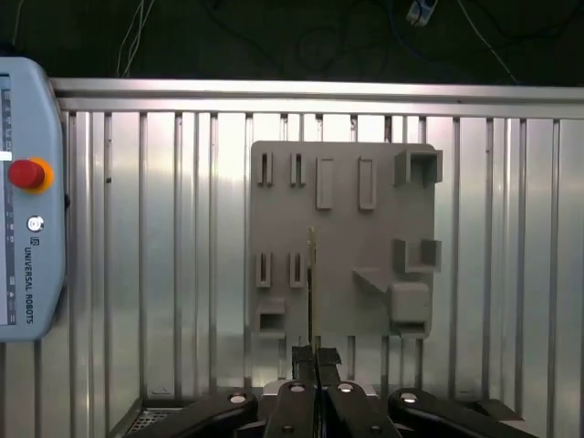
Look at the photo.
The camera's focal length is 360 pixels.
> What's the range from the camera to the teach pendant at (x=27, y=228)?
About 37.1 centimetres.
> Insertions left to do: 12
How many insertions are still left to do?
There are 12 insertions left to do.
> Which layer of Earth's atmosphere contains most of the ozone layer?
Most of the ozone layer is in the stratosphere.
> Measure how far point (x=466, y=353) and the teach pendant at (x=27, y=228) are from each other.
About 50.1 centimetres.
> I need to know: is the ribbed metal table at (x=512, y=274) over 20 centimetres from the camera?
yes
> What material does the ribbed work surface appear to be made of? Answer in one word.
Metal
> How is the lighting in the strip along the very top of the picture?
Very dark
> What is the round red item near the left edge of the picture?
An emergency stop button
